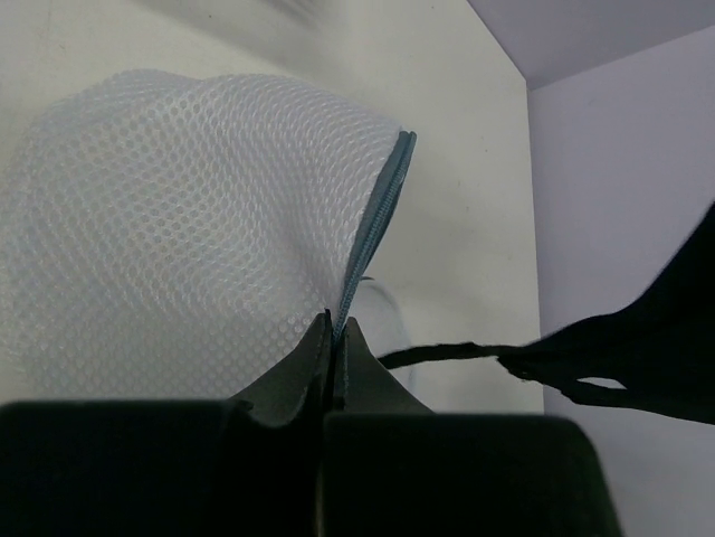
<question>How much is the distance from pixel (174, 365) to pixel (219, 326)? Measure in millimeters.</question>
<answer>28 millimeters.</answer>
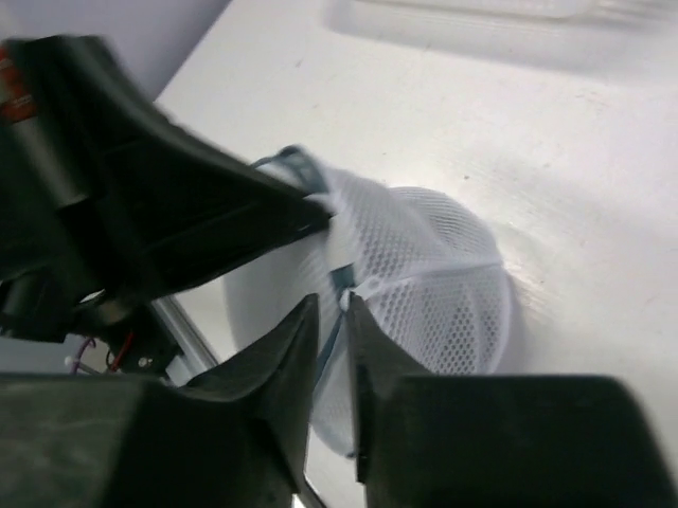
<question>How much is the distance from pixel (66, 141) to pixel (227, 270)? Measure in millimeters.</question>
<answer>76 millimeters.</answer>
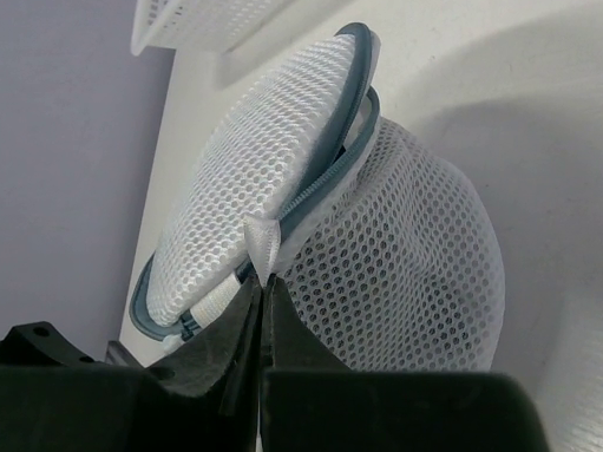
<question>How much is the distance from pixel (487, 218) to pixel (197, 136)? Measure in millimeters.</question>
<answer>469 millimeters.</answer>
